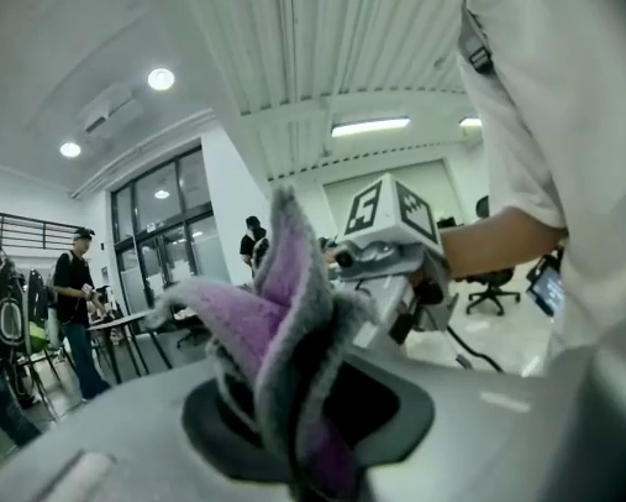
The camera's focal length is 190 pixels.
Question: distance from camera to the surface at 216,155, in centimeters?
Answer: Around 371.5 centimeters.

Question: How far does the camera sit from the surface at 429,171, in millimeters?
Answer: Around 4378 millimeters.

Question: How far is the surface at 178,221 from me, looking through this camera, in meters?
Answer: Around 3.805 meters.

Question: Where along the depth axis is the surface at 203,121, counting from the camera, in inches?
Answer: Around 141.7 inches.

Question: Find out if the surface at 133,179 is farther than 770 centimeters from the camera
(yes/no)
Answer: No.

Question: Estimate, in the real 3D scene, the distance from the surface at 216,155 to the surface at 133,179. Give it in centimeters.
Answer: Around 296.3 centimeters.

